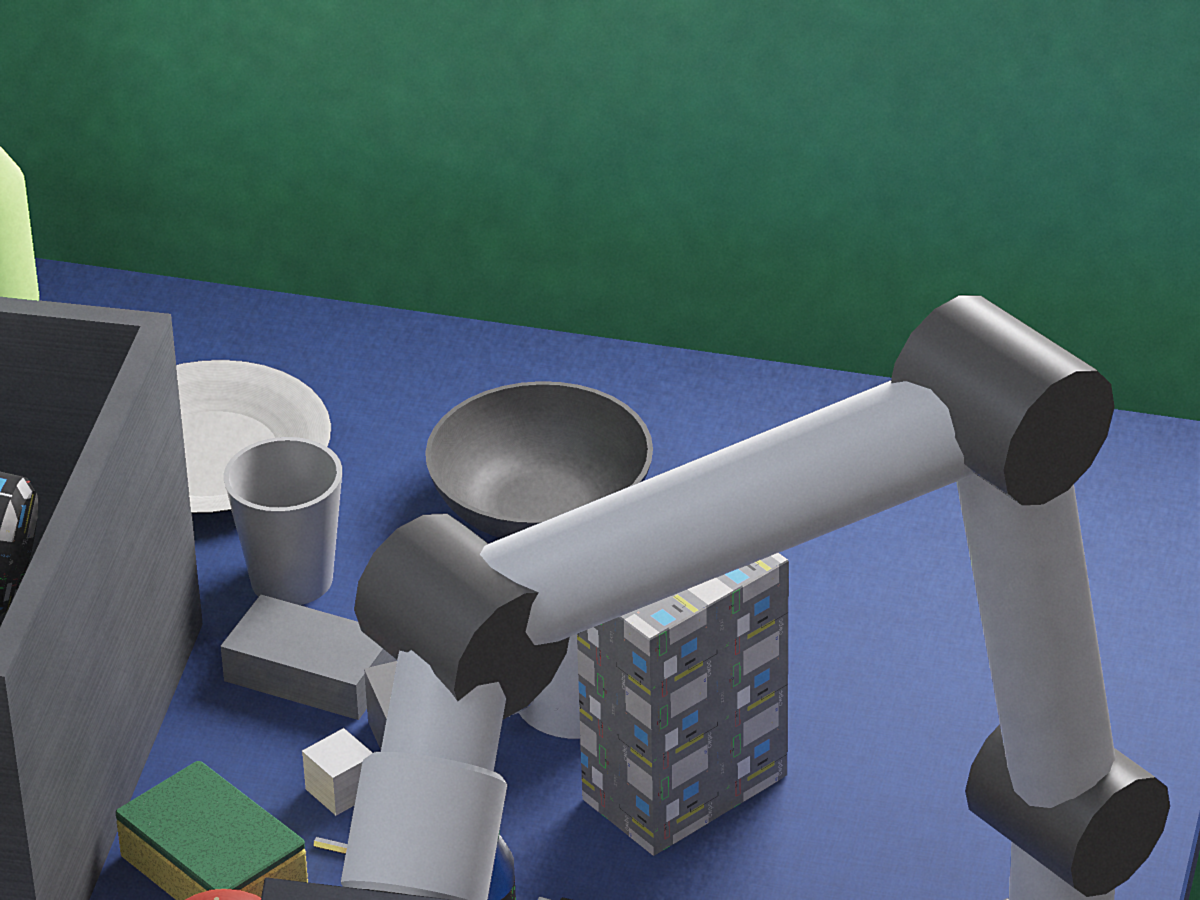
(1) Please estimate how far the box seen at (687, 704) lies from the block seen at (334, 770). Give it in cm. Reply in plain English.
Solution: That's roughly 20 cm.
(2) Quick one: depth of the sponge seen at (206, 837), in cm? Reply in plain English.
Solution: 231 cm or so.
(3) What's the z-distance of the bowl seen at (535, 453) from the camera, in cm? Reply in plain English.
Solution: Approximately 260 cm.
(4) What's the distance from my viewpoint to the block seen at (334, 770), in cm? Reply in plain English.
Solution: Roughly 236 cm.
